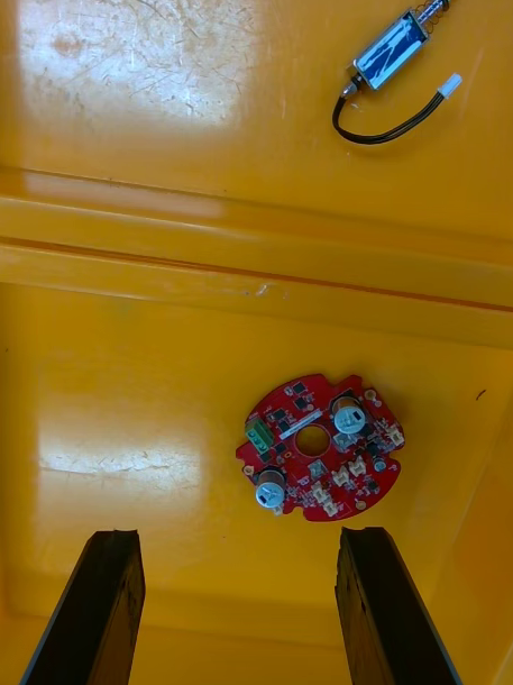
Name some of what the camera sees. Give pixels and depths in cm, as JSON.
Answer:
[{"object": "black lead", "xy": [390, 51], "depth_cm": 18.1}, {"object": "yellow bin", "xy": [120, 413], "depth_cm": 25.7}]

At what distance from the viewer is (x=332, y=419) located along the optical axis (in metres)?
0.24

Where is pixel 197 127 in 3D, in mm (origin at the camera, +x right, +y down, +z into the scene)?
(-28, -100, 202)

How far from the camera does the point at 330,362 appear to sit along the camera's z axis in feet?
0.81

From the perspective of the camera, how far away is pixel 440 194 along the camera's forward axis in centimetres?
21.5

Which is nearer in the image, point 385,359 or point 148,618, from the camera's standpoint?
point 385,359

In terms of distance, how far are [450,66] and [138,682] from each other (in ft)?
1.33

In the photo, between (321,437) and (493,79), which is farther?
(321,437)

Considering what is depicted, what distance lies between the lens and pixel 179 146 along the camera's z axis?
0.20 metres

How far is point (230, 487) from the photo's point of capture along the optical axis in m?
0.28

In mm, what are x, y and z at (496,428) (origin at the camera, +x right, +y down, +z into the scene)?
(141, 50, 263)

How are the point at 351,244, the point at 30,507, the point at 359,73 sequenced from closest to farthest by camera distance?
the point at 351,244 → the point at 359,73 → the point at 30,507

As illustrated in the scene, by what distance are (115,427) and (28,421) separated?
52 mm

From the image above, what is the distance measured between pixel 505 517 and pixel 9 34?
35.0 centimetres

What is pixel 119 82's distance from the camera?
195mm

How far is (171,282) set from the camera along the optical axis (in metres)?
0.16

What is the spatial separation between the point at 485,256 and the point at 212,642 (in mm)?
321

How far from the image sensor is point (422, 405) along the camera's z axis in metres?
0.26
